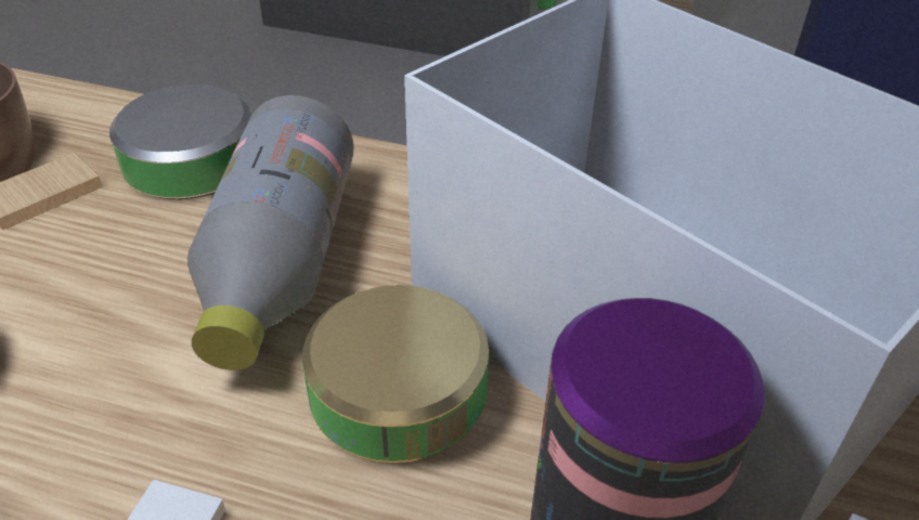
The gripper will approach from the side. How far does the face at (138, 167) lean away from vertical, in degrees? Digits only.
0
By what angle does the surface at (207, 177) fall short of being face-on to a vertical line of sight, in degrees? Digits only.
90
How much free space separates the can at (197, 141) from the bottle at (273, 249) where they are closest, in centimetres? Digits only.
0.7
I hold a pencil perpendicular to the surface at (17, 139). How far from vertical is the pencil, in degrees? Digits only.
85
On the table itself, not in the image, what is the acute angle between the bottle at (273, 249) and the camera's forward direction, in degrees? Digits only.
3
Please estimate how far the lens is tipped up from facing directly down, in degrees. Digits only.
48
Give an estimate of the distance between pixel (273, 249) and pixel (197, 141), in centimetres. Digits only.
13.8
